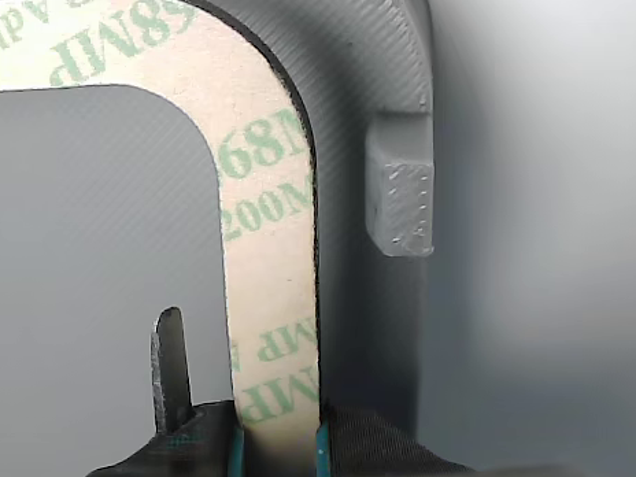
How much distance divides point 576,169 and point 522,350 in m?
0.04

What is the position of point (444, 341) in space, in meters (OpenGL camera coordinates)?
(0.028, -0.023, -0.206)

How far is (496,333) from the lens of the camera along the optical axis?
20.4cm

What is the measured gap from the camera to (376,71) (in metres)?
0.12

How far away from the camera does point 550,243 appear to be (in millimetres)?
194

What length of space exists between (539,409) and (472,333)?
26mm

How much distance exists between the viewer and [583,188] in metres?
0.19

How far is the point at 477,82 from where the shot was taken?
18.1 cm

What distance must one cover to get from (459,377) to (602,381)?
0.110 feet

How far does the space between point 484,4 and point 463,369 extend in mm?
82

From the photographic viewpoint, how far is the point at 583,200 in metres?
0.19

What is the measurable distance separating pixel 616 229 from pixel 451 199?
36 millimetres

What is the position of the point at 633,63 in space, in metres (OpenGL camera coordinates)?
(0.062, 0.035, -0.175)

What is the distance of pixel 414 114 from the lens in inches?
4.96

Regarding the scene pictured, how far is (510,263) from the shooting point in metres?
0.20

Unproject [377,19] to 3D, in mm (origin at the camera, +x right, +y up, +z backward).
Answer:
(8, 29, -121)

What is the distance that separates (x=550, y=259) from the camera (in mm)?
195
